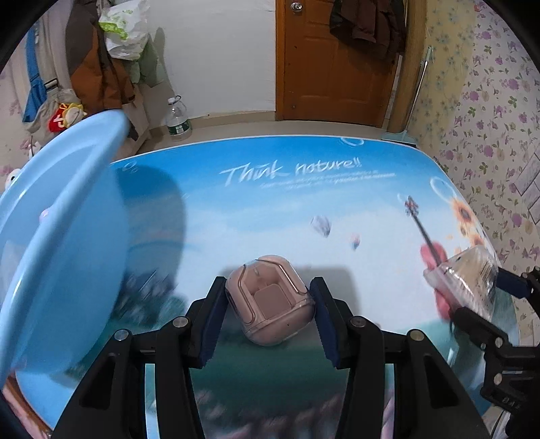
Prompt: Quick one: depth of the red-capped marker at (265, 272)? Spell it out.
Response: red-capped marker not found

Prompt: Where in the image can you see the table?
Response: (270, 202)

